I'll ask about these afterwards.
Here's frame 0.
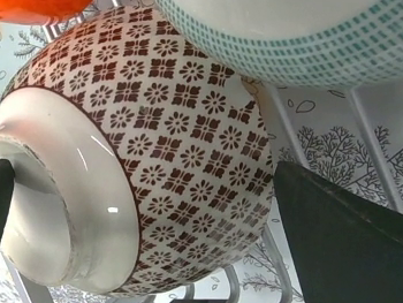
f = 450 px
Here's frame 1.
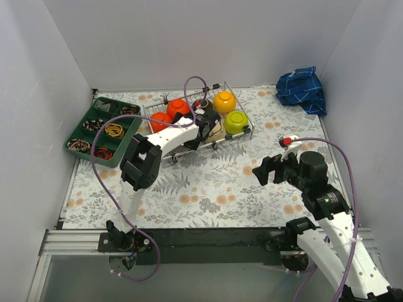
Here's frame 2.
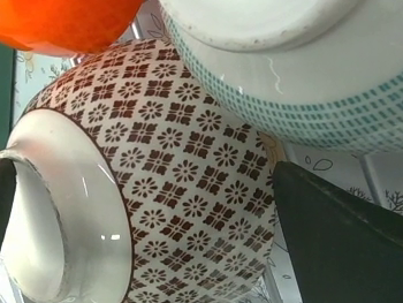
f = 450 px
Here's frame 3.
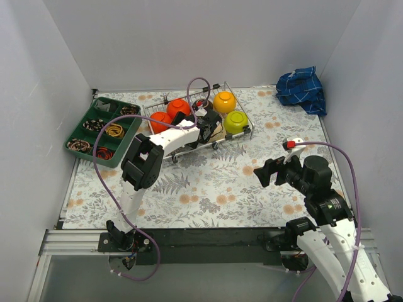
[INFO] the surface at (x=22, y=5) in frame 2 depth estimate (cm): 14.8
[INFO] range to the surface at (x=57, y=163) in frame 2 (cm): 12.8
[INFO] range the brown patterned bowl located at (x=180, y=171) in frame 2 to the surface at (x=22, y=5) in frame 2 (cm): 8.1
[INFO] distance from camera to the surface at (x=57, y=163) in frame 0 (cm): 12.2
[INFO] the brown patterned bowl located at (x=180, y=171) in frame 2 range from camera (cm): 13.0
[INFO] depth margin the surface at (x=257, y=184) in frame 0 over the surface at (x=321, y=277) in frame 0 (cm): 2.2
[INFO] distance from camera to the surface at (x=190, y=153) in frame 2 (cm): 13.1
